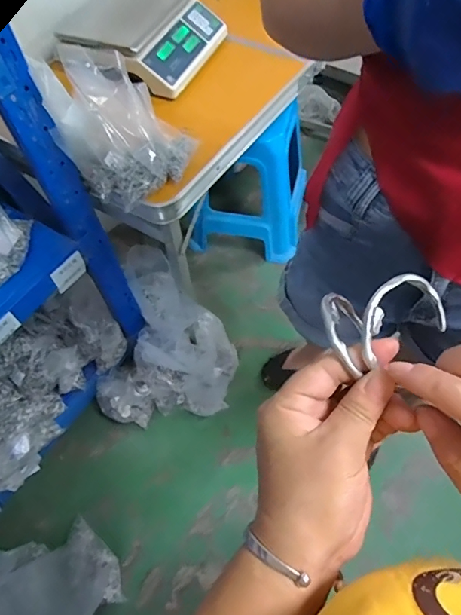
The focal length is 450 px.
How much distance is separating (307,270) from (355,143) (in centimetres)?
21.0

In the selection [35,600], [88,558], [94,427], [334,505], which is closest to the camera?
[334,505]

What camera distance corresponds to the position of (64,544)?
114.1cm

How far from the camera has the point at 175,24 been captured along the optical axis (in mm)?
1071

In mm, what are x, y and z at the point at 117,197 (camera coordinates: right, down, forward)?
(-221, -215, 870)

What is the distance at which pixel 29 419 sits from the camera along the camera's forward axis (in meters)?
1.172

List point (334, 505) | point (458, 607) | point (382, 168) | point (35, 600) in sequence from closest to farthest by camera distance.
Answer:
point (458, 607) → point (334, 505) → point (382, 168) → point (35, 600)

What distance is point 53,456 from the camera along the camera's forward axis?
127.0 centimetres

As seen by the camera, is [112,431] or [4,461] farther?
[112,431]

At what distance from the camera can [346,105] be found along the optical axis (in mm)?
497

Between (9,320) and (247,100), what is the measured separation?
73.6 centimetres

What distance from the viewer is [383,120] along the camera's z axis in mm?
450

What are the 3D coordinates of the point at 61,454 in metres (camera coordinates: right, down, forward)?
(-0.486, 0.421, 1.284)

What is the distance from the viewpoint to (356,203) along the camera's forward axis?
0.494 m

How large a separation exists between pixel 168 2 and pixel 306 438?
3.949ft

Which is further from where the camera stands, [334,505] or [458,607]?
[334,505]

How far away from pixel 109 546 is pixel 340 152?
3.722 ft

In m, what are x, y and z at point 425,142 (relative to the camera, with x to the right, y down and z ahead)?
(0.186, -0.157, 0.425)

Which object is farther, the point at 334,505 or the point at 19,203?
the point at 19,203

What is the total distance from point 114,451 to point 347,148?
1.104 metres

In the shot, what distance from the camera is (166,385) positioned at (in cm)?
130.6

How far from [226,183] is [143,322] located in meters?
0.805

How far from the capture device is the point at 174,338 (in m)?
1.258
